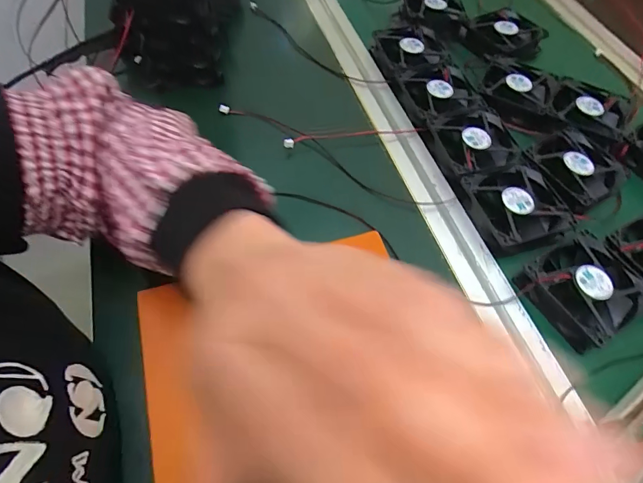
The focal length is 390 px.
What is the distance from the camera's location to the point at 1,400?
0.192 meters

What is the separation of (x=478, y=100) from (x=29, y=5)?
18.38 inches

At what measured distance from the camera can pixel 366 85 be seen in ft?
1.516

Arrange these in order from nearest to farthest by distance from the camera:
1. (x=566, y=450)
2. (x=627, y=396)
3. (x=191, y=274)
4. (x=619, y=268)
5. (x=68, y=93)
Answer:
(x=566, y=450) < (x=191, y=274) < (x=68, y=93) < (x=627, y=396) < (x=619, y=268)

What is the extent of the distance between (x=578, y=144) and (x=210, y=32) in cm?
40.0

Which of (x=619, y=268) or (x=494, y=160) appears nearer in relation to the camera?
(x=619, y=268)

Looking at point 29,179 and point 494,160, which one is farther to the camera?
point 494,160

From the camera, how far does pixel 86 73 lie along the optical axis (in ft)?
0.900

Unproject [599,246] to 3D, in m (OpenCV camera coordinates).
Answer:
(0.243, 0.004, 0.342)

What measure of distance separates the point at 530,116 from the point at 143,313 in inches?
17.39

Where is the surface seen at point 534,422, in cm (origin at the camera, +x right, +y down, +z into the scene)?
(4.2, 3.5, 7.6)

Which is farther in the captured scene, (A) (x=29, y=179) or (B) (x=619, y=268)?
(B) (x=619, y=268)

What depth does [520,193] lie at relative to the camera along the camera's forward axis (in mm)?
363

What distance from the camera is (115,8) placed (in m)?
0.377

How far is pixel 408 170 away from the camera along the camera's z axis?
0.460m

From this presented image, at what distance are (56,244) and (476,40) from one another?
60.1 cm

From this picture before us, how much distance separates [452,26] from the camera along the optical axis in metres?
0.515

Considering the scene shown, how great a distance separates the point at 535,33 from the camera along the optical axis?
1.639 feet

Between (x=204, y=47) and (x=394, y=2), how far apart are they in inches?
11.57

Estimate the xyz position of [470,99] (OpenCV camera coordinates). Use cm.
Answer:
(16.6, -15.8, 43.7)

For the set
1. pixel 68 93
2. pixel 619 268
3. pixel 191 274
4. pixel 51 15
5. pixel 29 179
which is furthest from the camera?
pixel 51 15

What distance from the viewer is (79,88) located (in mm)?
266

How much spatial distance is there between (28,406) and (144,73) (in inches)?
15.57
